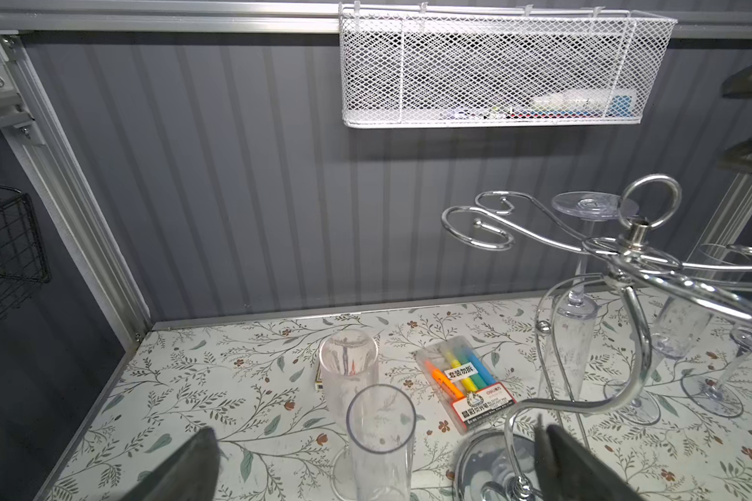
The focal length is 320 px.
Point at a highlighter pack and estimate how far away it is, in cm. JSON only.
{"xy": [472, 396], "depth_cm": 47.9}
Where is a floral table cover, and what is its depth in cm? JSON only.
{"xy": [732, 476], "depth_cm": 40.6}
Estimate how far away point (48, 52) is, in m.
0.42
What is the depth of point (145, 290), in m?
0.62
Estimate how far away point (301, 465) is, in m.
0.42
